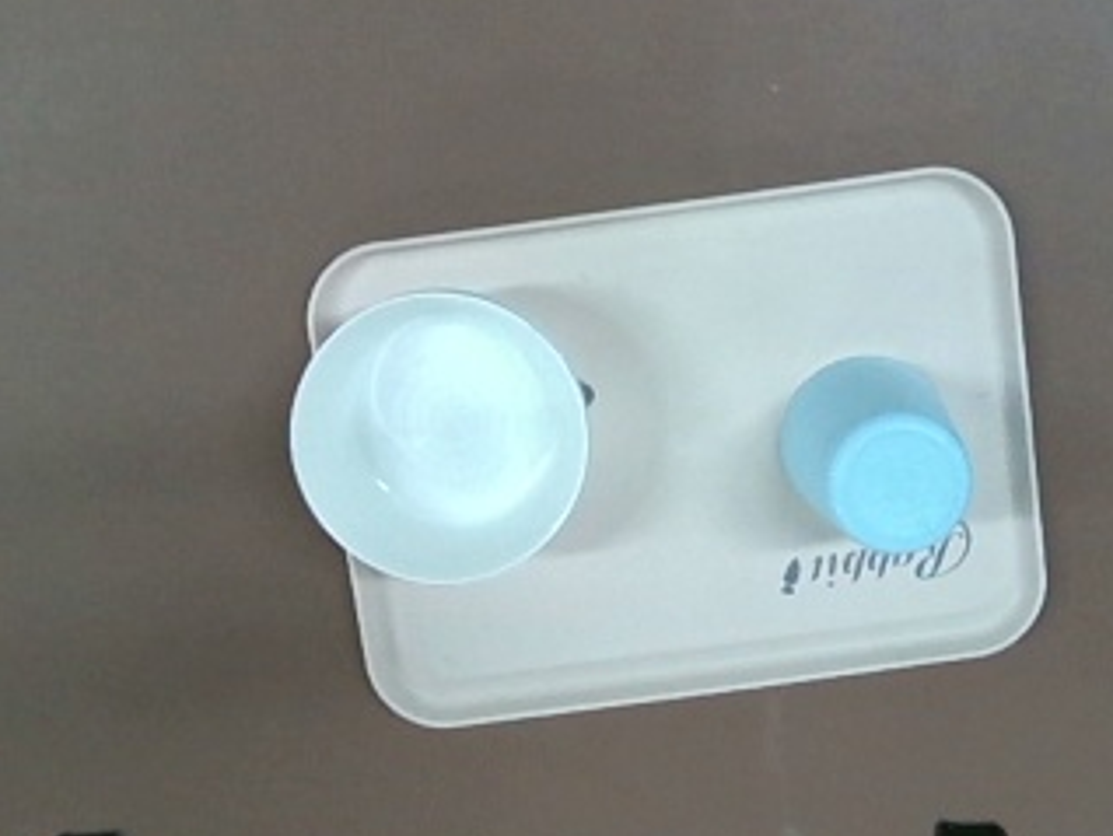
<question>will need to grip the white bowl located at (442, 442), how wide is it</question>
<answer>about 12.1 cm</answer>
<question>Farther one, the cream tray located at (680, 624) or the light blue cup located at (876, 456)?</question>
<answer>the cream tray</answer>
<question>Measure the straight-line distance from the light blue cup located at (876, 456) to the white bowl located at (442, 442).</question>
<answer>about 18.8 cm</answer>
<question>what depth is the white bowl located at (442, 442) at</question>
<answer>about 58.6 cm</answer>
